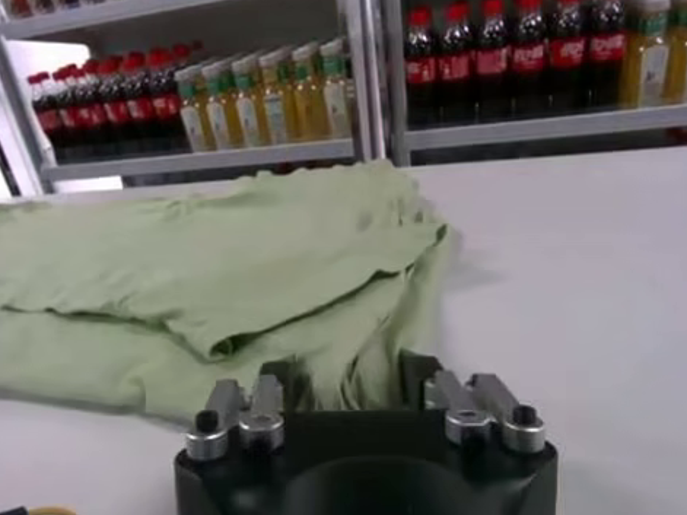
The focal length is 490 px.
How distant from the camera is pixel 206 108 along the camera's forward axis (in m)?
1.147

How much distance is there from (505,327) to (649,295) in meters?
0.088

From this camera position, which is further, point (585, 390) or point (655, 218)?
point (655, 218)

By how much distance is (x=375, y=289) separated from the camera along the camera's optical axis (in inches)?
11.87

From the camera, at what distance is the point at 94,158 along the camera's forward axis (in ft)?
4.188

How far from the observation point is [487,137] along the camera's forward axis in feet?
3.333

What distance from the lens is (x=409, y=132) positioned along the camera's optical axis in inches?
40.97

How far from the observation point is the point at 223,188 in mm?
594

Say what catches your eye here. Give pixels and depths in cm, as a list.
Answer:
- shirt (159,266): 38.4 cm

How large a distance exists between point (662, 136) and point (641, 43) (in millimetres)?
292

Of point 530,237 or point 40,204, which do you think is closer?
point 530,237

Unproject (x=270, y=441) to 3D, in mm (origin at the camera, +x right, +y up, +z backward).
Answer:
(-24, -59, -155)

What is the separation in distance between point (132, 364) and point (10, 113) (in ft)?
7.295

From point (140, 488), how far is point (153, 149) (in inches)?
46.00

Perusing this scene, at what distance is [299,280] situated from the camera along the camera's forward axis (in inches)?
12.79

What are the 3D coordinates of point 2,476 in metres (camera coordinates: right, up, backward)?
(-0.158, -0.101, -0.218)

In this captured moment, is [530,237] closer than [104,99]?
Yes

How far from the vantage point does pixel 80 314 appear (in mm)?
334
